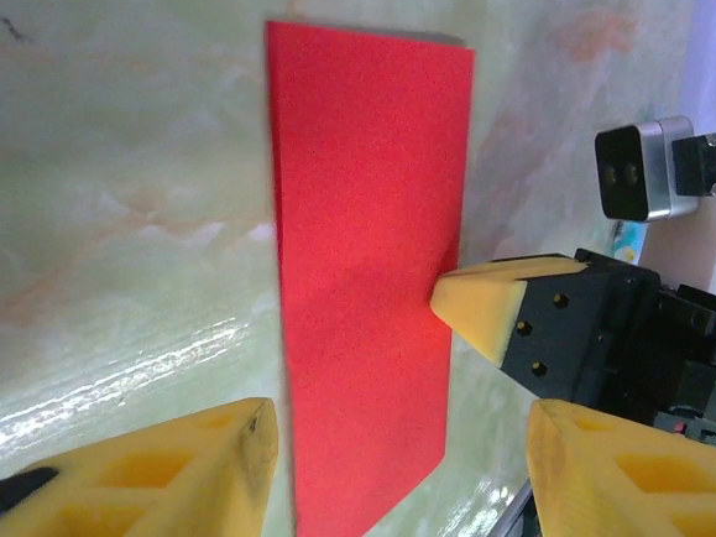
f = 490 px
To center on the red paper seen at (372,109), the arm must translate left.
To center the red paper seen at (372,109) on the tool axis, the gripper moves 1.1 cm to the left and 3.1 cm up.
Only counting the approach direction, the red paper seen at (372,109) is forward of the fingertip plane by 9.4 cm.
